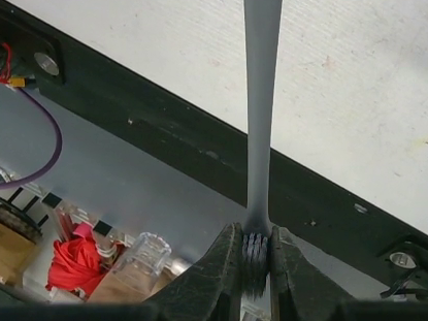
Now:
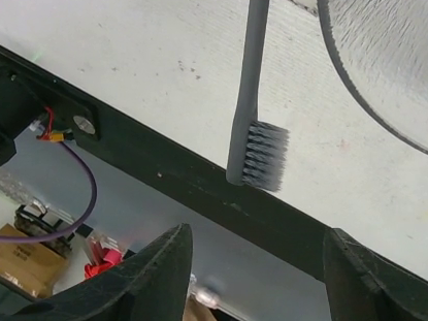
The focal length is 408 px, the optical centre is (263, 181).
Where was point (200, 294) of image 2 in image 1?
[175, 265]
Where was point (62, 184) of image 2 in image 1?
[26, 146]
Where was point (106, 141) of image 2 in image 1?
[72, 86]
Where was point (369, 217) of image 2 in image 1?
[355, 153]
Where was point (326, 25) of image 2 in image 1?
moved
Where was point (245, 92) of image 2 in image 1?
moved
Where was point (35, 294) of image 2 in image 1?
[3, 281]
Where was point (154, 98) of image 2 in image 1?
[122, 23]
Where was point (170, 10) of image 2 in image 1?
out of view
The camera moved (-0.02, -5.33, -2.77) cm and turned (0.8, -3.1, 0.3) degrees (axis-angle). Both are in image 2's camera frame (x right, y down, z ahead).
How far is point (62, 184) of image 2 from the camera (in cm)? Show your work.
Match in image 1: (26, 146)
Lens distortion: small
Corrected for the turn = (26, 146) rotated by (-0.8, 3.1, -0.3) degrees = (55, 154)
Shift in y = 154 − 184 = -30 px
Pixels from centre = 154 − 181 = -27 px
Depth = (focal length × move down − pixels from centre × move ahead) ÷ shift = (408 × (-5.33) − (-27) × (-2.77)) ÷ (-30) = (-2174.64 − 74.79) ÷ (-30) = -2249.43 ÷ (-30) = 75.0 cm
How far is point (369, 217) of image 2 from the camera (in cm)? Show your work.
Match in image 1: (355, 153)
Lens distortion: small
Corrected for the turn = (355, 153) rotated by (-0.8, 3.1, -0.3) degrees = (378, 158)
Shift in y = 158 − 217 = -59 px
Pixels from centre = 158 − 181 = -23 px
Depth = (focal length × move down − pixels from centre × move ahead) ÷ shift = (408 × (-5.33) − (-23) × (-2.77)) ÷ (-59) = (-2174.64 − 63.71) ÷ (-59) = -2238.35 ÷ (-59) = 37.9 cm
